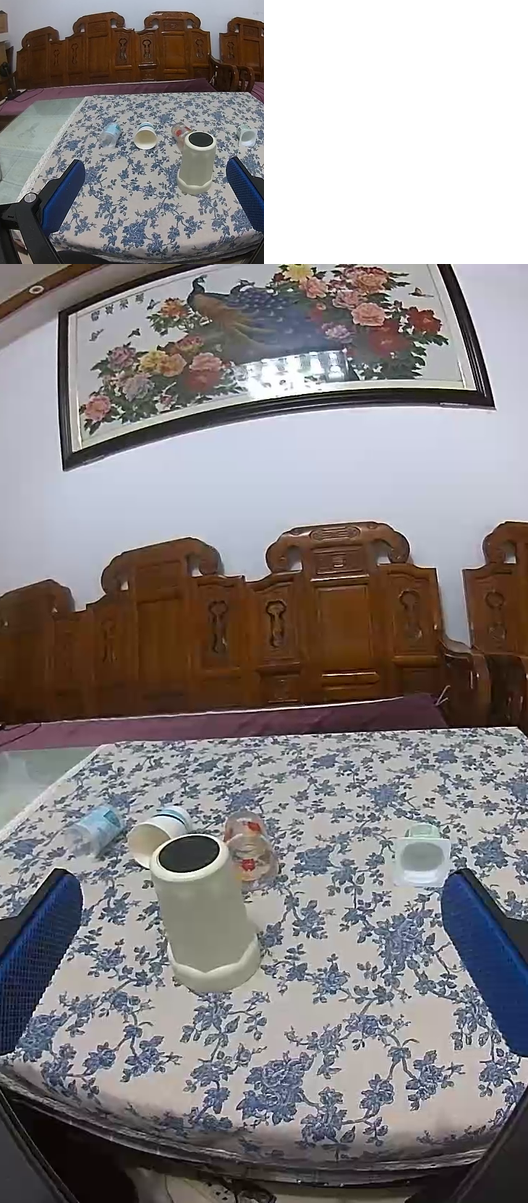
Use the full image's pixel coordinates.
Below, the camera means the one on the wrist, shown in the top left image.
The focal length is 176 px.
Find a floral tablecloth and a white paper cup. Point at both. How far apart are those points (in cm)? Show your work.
Floral tablecloth: pixel (156, 202), depth ≈ 36.6 cm
White paper cup: pixel (145, 135), depth ≈ 53.8 cm
Difference in the image plane ≈ 13.7 cm
Depth difference = 53.8 - 36.6 = 17.2 cm
Straight-line distance = sqrt(difference in the image plane^2 + depth difference^2) = sqrt(13.7^2 + 17.2^2) = 22.0 cm
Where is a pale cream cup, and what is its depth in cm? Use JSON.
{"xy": [197, 164], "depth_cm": 34.6}
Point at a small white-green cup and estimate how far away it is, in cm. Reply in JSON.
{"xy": [245, 135], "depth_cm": 52.5}
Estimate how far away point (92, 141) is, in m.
0.58
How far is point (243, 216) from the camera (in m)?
0.30
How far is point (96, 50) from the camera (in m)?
1.54
